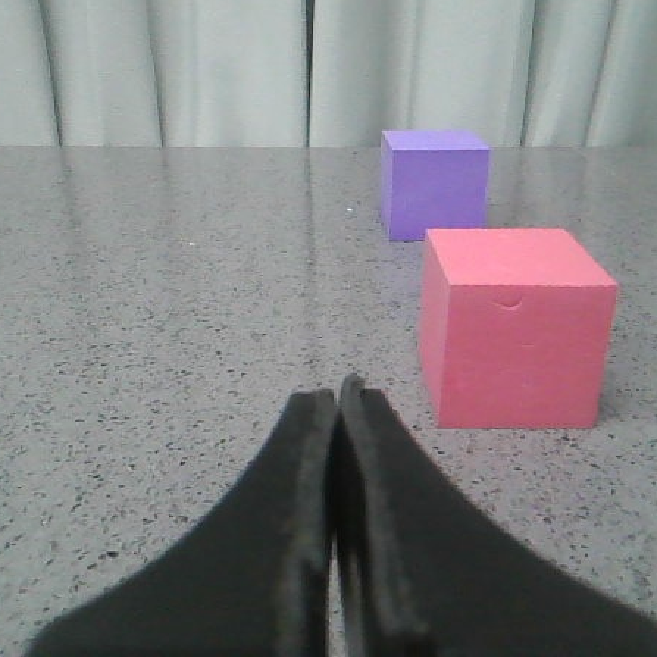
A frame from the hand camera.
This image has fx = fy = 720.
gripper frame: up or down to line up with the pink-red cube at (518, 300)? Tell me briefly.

Go down.

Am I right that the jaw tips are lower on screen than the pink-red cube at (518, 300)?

Yes.

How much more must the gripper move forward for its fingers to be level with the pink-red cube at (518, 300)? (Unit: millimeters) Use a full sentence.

Along the tool axis, the pink-red cube at (518, 300) sits beyond the tool tip by 139 millimeters.

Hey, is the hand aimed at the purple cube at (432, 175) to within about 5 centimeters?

No.

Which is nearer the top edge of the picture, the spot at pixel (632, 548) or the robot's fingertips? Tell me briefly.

The robot's fingertips are nearer the top of the picture than the spot at pixel (632, 548).

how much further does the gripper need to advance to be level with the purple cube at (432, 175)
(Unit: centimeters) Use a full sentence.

To be level with the purple cube at (432, 175), the gripper must still advance 34.3 centimeters.

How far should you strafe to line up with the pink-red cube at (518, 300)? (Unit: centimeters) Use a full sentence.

Seen from the wrist camera, the pink-red cube at (518, 300) is offset from the fingertips by 6.7 centimeters to the right.

